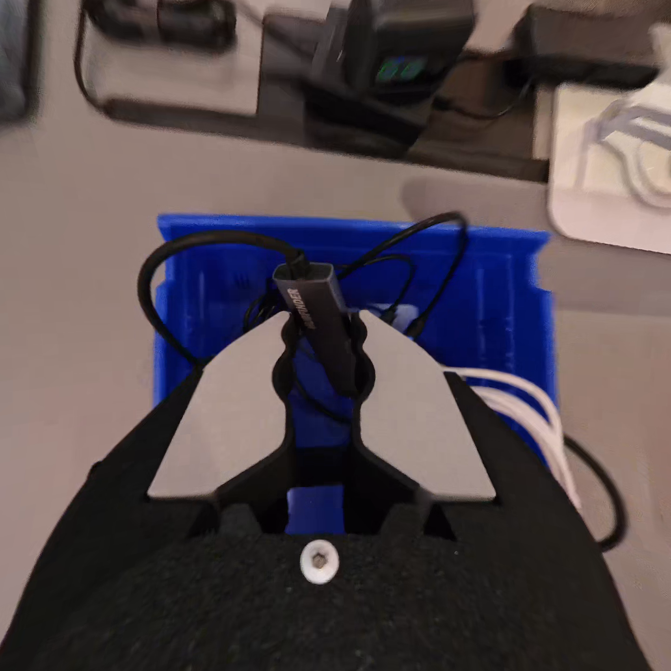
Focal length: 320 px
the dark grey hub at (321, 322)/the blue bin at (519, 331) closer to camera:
the dark grey hub
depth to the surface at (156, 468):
6 centimeters
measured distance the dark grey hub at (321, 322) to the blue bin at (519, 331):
14 centimeters
